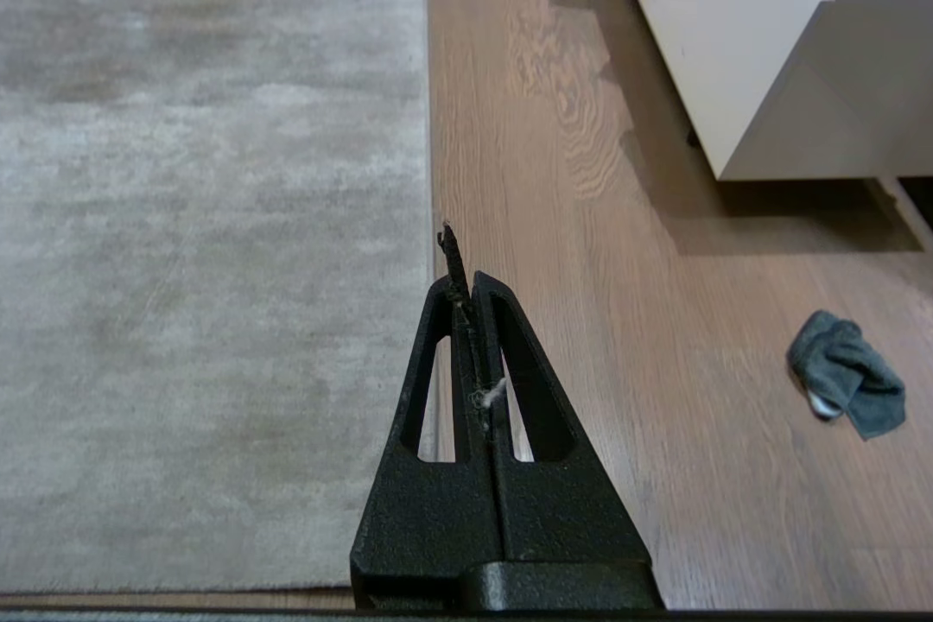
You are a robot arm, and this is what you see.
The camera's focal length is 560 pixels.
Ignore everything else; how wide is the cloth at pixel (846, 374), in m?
0.116 meters.
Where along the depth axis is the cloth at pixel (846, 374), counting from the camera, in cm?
79.9 centimeters.
